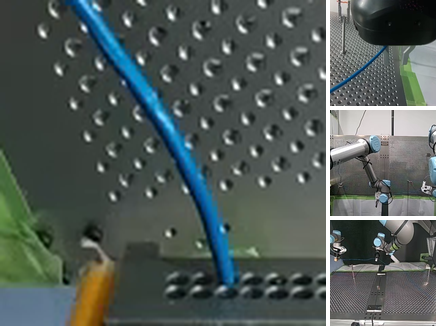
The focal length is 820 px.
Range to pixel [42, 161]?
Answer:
42.5cm.
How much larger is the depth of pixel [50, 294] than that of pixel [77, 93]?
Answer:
22.8cm.
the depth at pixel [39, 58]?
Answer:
38.3cm.
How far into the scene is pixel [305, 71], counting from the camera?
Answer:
36.2cm.
